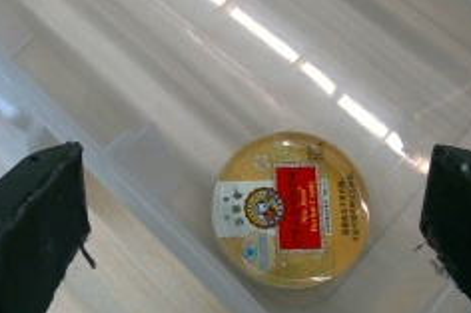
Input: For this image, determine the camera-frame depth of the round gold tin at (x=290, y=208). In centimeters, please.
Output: ~18.8 cm
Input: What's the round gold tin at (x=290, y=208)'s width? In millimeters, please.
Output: ~67 mm
